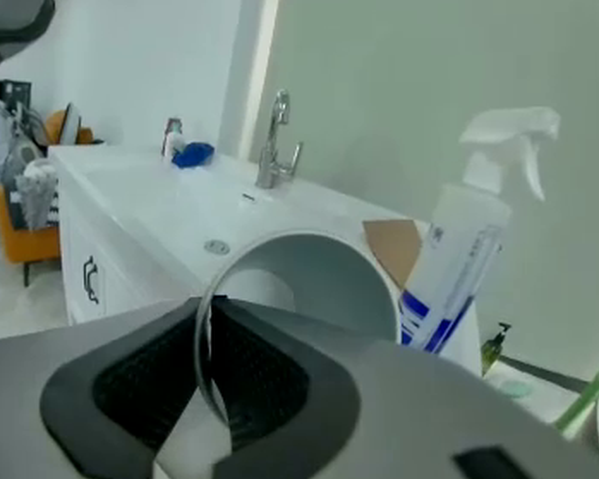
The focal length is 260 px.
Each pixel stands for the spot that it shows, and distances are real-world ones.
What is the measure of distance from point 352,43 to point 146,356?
0.935m

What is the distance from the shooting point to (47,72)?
1898 mm

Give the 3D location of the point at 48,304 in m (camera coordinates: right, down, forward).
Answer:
(-1.098, 0.390, 0.849)

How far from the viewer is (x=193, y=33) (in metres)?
0.741

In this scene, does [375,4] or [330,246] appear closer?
[330,246]

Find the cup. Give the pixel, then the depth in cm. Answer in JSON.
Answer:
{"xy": [323, 280], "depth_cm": 13.8}

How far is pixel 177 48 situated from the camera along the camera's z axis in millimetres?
798

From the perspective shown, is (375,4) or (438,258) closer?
(438,258)

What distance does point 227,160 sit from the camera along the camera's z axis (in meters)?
0.798

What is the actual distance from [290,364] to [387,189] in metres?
0.806

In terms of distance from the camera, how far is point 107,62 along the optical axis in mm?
1086

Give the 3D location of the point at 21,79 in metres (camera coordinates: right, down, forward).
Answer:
(-3.793, -2.079, 1.718)

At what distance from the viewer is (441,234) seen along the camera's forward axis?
0.713ft

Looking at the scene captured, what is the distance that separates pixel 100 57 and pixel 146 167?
1445 millimetres

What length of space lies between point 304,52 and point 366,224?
644mm

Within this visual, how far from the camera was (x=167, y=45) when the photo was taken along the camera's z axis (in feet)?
2.681

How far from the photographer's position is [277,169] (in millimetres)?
684
